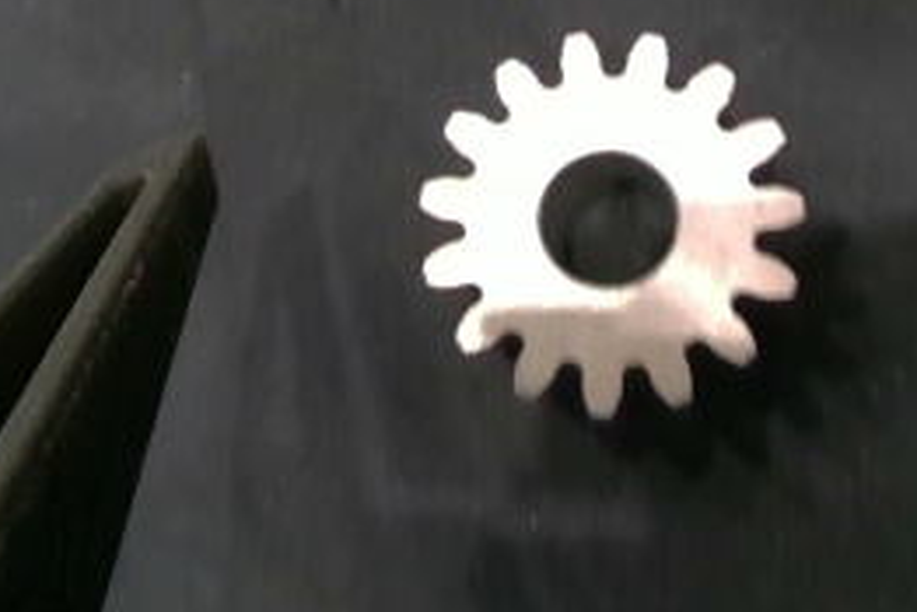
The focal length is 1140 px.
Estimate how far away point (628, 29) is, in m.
0.151
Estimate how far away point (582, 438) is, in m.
0.147
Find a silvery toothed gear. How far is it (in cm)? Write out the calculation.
Location: (624, 120)
Edges: (474, 173), (792, 290)
Size in the image = sqrt((792 - 474)^2 + (290 - 173)^2) = 339 px
Actual size: about 3.7 cm
Depth = focal length * actual size / size in the image = 1140 * 3.7 / 339 = 12.4 cm
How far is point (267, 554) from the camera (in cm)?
15.0
